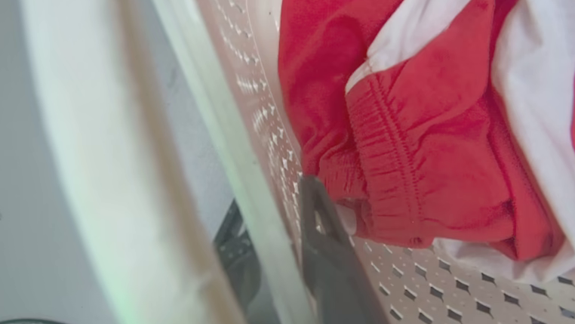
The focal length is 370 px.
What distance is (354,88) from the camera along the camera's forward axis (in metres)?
0.196

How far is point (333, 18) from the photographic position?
19.9cm

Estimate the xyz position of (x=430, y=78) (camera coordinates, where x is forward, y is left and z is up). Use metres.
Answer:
(0.184, -0.072, 0.042)

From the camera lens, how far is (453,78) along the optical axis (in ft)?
0.595

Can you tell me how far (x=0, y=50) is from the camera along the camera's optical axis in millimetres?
407

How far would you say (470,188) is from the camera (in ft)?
0.589

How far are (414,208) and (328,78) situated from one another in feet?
0.278

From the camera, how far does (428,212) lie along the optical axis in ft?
0.605

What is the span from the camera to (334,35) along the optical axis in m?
0.204

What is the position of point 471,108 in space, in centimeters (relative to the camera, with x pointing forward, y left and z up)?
(18.6, -9.4, 2.7)

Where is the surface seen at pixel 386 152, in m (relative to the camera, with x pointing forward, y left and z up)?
(0.186, -0.050, 0.005)

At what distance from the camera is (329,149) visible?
0.203 m

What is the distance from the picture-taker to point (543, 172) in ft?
0.546
